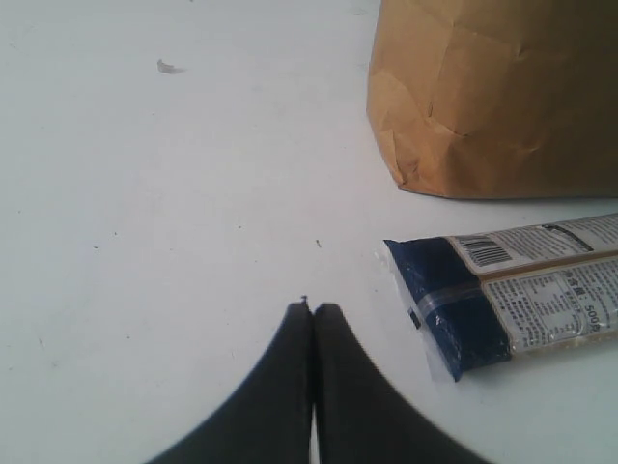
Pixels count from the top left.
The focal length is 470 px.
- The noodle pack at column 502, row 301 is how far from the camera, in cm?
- Approximately 27.0 centimetres.
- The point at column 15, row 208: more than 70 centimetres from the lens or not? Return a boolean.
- false
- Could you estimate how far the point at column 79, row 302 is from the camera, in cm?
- The depth is 27.3 centimetres.
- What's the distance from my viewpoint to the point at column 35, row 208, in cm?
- Close to 32.4 centimetres.
